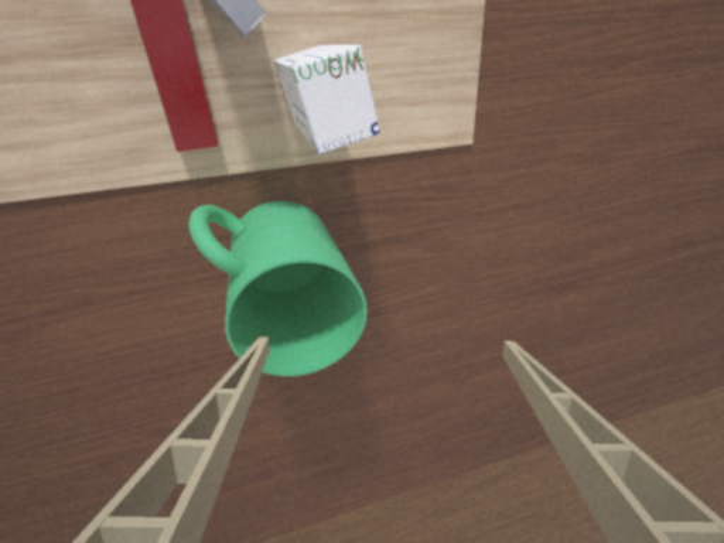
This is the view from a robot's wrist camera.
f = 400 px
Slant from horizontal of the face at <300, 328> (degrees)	89
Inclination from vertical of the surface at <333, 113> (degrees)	90
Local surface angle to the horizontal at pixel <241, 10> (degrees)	0
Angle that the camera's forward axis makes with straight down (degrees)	33
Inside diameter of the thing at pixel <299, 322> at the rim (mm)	74
